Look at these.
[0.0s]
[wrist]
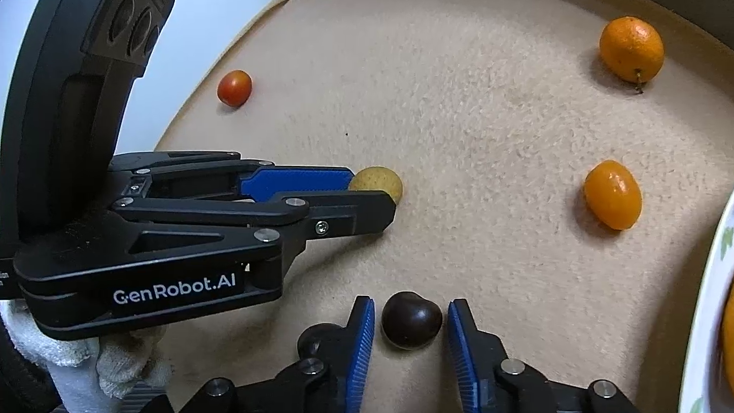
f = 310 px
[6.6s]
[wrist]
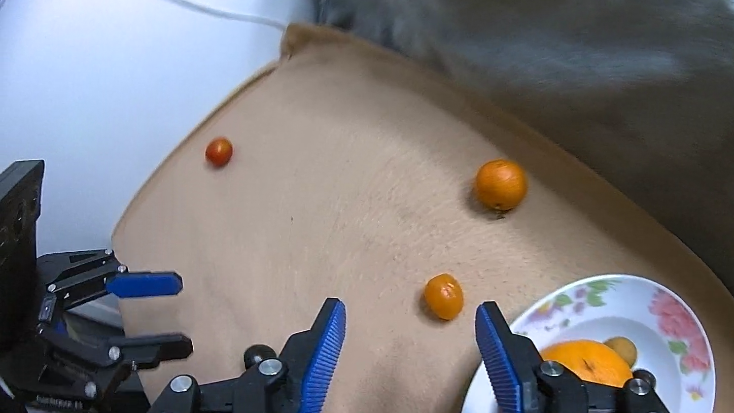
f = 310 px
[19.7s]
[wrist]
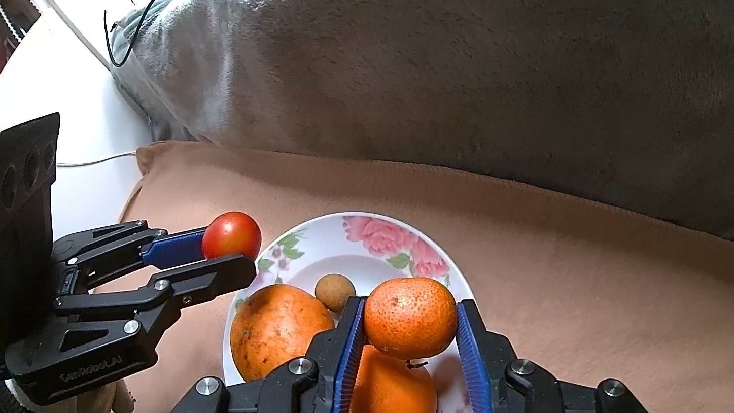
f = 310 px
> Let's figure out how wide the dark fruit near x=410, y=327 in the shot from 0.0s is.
2.4 centimetres
